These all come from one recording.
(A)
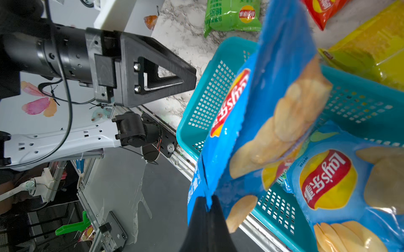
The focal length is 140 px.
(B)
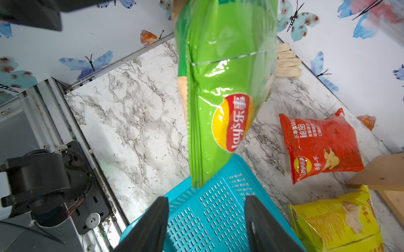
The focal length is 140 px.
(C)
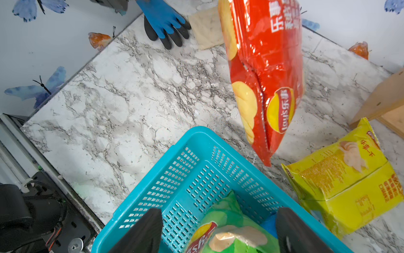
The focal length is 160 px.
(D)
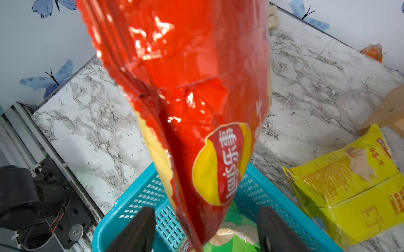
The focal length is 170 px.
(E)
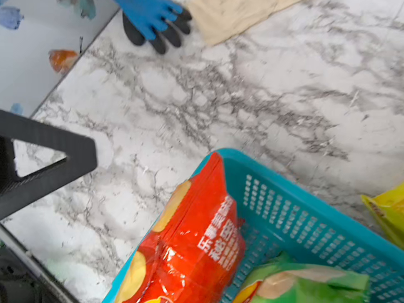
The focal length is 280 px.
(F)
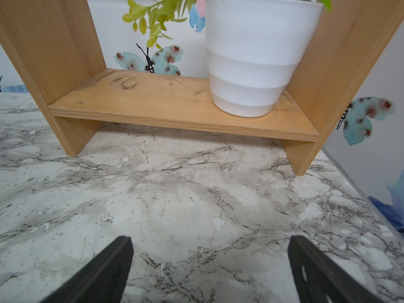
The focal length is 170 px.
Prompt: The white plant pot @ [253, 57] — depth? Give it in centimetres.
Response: about 18.0 centimetres

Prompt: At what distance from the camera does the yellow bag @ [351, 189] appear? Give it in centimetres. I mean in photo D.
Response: about 29.4 centimetres

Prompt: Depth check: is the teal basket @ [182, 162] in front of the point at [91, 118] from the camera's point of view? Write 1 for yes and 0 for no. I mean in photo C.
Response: 1

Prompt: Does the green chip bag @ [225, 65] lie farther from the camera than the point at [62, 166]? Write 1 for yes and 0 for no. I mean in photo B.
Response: 0

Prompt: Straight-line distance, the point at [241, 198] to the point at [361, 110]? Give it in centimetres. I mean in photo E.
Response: about 23.4 centimetres

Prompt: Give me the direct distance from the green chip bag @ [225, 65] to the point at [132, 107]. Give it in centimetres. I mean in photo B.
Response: about 39.9 centimetres

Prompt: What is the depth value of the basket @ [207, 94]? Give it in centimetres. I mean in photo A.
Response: about 35.3 centimetres

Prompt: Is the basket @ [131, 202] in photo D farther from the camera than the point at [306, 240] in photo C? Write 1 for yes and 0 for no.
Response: 1

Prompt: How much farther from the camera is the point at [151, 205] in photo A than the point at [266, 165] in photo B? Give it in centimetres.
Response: 11.0 centimetres

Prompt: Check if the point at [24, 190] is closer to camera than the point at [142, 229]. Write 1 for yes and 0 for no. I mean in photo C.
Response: 0

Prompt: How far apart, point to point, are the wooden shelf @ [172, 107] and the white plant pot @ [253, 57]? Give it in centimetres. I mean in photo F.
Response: about 11.6 centimetres

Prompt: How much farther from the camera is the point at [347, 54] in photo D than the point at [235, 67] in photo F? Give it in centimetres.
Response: 25.9 centimetres

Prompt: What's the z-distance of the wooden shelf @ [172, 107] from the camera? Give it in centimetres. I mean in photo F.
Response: about 23.5 centimetres

